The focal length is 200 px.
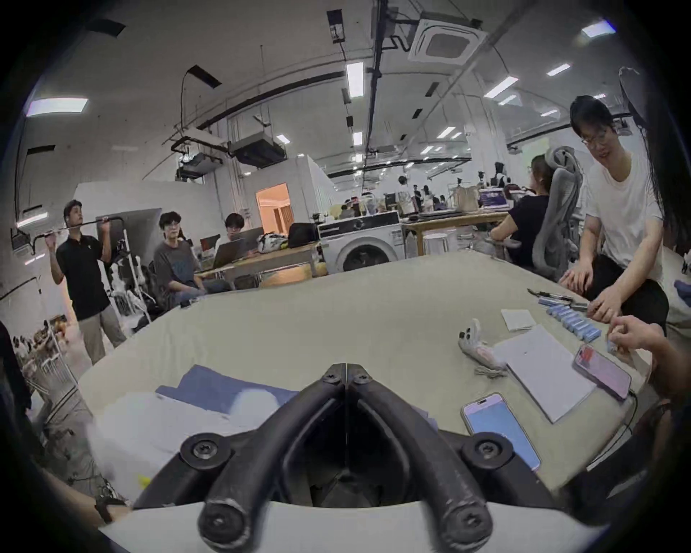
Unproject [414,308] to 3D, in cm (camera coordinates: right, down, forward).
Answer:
(20.6, 9.4, 58.0)

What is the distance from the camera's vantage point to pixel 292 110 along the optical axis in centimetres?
525.8

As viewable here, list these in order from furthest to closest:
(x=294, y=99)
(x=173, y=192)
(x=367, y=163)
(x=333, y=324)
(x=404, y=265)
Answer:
1. (x=367, y=163)
2. (x=294, y=99)
3. (x=173, y=192)
4. (x=404, y=265)
5. (x=333, y=324)

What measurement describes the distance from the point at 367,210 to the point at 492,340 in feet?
4.221

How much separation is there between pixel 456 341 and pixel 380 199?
51.25 inches

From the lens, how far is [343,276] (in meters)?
1.107

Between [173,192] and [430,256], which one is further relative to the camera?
[173,192]

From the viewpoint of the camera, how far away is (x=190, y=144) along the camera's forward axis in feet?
11.966

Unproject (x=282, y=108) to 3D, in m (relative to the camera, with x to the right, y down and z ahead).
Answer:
(-2.056, -5.506, 5.028)

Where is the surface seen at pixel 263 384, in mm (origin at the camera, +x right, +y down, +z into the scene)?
(-176, 230, 378)

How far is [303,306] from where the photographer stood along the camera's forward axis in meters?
0.786

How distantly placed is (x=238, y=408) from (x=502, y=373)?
49.2 centimetres

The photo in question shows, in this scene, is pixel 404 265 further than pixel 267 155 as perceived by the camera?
No

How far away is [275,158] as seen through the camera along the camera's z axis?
533.7 centimetres

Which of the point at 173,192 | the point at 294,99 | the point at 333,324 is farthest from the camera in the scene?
the point at 294,99

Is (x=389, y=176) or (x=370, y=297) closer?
(x=370, y=297)

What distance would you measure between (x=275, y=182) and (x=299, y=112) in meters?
2.826

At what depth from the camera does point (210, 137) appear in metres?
3.123

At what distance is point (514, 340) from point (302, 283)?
1.008 meters

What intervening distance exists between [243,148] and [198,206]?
209.6cm

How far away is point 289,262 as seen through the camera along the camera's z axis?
143.5 cm

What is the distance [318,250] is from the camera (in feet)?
4.877

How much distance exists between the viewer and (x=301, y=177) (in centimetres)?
580.7
